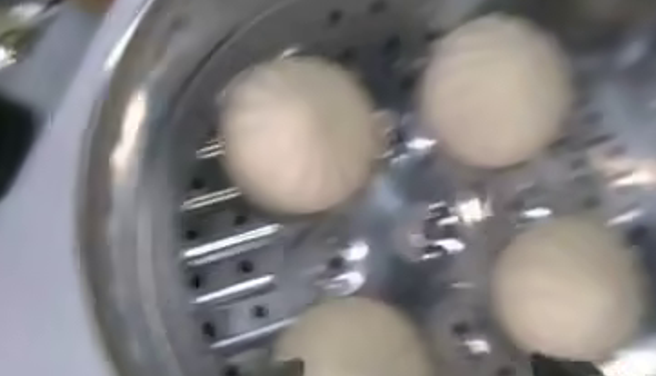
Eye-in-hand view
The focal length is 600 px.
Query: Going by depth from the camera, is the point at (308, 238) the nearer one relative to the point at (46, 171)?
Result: Yes
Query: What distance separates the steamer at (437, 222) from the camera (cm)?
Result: The steamer at (437, 222) sits about 30.6 cm away.
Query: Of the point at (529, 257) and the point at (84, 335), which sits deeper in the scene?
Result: The farther one is the point at (84, 335).
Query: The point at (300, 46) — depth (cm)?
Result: Around 30.6 cm.
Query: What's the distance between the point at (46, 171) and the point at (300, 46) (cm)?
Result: ~24.5 cm
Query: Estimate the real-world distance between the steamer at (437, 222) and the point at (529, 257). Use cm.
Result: roughly 5.4 cm
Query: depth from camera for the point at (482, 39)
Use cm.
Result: The camera is 29.7 cm from the point at (482, 39).
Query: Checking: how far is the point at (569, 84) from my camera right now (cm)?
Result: Roughly 30.5 cm.
